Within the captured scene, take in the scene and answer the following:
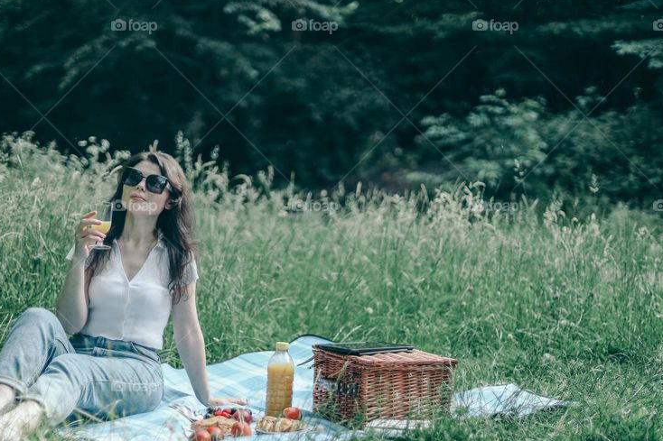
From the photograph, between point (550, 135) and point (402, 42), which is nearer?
point (550, 135)

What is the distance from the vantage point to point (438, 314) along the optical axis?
17.0 feet

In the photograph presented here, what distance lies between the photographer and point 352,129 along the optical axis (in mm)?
13007

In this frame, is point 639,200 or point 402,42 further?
point 402,42

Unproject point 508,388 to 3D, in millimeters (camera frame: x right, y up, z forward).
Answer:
(787, -749, 3915)

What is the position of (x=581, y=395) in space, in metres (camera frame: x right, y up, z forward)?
(1.04, -0.73, 3.68)

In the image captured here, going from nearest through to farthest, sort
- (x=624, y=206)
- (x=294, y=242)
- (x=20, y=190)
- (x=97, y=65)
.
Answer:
(x=20, y=190)
(x=294, y=242)
(x=624, y=206)
(x=97, y=65)

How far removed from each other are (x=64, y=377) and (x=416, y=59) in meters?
10.2

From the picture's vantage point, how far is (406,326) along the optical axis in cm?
502

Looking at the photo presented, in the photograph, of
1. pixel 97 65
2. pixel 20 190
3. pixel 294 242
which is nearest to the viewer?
pixel 20 190

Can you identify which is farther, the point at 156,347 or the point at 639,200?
the point at 639,200

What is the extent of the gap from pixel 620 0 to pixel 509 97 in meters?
1.89

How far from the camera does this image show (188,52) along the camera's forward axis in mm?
12474

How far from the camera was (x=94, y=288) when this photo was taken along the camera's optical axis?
3525 millimetres

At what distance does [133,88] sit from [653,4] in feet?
22.8

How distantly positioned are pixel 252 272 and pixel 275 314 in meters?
0.31

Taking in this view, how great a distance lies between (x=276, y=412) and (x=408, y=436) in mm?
661

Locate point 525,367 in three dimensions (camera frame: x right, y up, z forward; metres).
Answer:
(0.98, -0.74, 4.44)

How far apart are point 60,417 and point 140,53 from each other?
9859 millimetres

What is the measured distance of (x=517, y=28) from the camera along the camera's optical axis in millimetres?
12015

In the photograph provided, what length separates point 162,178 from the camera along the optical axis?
11.6 ft

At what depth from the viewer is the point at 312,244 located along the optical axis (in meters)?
6.11

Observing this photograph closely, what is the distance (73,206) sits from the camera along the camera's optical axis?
15.5 ft
